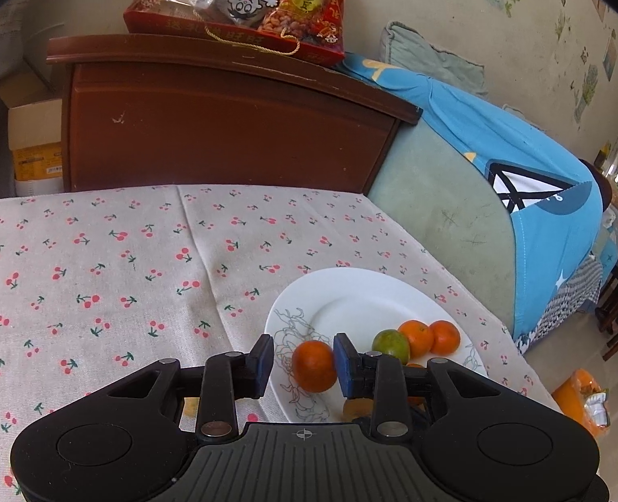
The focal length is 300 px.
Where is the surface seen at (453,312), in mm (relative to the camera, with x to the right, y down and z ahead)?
(165, 69, 309)

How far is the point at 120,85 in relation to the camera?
0.23 metres

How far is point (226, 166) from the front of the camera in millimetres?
356

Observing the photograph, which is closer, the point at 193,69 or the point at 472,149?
the point at 193,69

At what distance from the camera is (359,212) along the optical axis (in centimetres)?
42.3

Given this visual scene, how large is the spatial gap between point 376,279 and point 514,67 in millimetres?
1229

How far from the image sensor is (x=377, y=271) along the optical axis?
32.0 centimetres

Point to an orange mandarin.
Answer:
[314, 367]

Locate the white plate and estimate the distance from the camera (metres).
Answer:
[357,288], 0.274 metres

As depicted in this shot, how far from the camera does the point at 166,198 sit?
291 millimetres

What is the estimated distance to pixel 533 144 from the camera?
0.26 meters

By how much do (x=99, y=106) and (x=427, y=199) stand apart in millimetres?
433

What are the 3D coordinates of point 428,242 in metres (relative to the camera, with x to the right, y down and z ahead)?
(0.169, -0.013, 0.402)

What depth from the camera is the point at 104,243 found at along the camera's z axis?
0.22 m

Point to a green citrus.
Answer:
(391, 347)

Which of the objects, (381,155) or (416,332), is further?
(381,155)

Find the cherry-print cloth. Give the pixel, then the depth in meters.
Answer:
[104, 272], 0.195 meters

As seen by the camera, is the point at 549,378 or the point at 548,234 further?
the point at 549,378

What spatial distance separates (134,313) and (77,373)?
0.06 meters

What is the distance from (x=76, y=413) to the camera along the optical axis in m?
0.05

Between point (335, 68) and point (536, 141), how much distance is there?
0.47 m
